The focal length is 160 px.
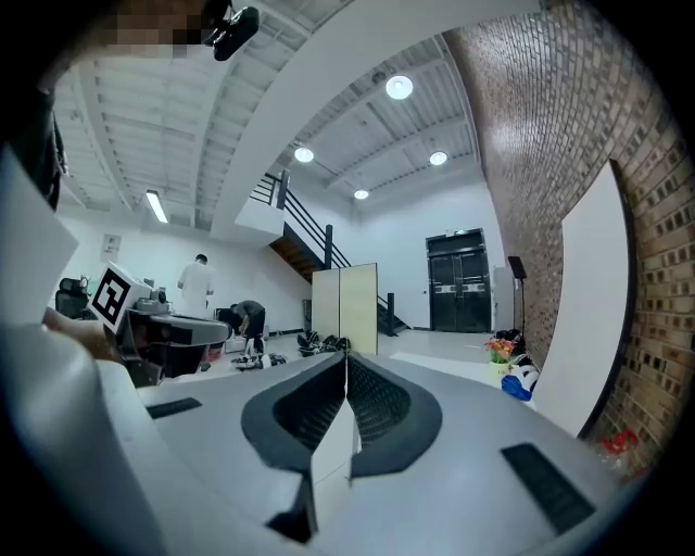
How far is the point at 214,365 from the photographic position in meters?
1.99

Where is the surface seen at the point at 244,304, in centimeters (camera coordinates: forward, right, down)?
(284.3, -198.2, 59.5)

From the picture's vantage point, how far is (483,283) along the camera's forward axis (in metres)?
4.15

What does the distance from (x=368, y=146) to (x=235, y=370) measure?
6.65 m

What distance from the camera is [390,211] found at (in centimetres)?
645.9

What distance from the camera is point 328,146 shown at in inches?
178.87

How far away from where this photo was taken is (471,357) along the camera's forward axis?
98.65 inches

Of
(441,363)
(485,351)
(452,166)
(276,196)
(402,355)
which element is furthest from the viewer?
(452,166)

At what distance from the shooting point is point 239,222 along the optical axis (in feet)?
8.96

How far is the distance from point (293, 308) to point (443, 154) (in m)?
6.53

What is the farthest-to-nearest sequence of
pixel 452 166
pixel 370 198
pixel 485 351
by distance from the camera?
1. pixel 370 198
2. pixel 452 166
3. pixel 485 351

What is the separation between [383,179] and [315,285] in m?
5.31

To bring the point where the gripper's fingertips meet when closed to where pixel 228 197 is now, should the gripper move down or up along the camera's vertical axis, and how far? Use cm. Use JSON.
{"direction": "up", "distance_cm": 119.3}

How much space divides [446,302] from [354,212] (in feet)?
18.07

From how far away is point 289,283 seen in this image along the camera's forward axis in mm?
4988

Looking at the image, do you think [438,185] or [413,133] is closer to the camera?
[413,133]

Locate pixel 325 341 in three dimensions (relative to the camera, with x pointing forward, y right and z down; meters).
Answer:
(3.261, -0.464, 1.414)

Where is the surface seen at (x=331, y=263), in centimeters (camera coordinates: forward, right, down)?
(511.9, -49.5, -33.3)

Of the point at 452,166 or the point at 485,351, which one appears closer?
the point at 485,351

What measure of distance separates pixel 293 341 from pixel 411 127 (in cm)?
689.6

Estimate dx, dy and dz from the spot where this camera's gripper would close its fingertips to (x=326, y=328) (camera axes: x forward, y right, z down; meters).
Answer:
(3.463, -0.470, 1.179)

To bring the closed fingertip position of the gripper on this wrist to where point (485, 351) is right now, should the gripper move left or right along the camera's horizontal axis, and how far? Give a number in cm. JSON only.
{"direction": "right", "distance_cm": 291.1}

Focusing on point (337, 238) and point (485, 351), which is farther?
point (337, 238)

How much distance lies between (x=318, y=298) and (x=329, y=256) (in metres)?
1.32

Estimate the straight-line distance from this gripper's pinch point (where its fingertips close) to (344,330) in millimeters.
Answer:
3351

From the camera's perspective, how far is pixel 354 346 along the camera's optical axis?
10.041 ft

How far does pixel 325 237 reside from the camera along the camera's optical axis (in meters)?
4.65
